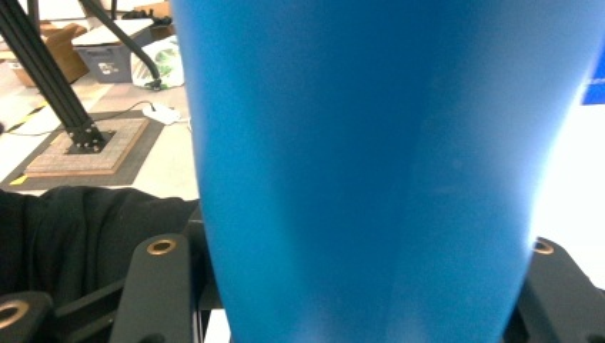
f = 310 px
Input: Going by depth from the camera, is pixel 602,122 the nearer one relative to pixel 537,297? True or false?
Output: False
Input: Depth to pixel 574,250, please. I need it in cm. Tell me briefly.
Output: 20.1 centimetres.
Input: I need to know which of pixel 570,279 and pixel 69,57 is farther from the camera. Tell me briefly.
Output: Probably pixel 69,57.
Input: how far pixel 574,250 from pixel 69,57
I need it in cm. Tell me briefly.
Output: Somewhere around 278.8 centimetres.
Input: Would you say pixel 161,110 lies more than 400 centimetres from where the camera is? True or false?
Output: False
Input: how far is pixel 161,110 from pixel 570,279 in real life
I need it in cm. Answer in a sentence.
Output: My estimate is 191.2 centimetres.
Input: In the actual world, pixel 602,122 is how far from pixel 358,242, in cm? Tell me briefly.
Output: Somewhere around 38.4 centimetres.
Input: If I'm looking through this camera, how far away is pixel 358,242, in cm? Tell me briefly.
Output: 4.9 centimetres.
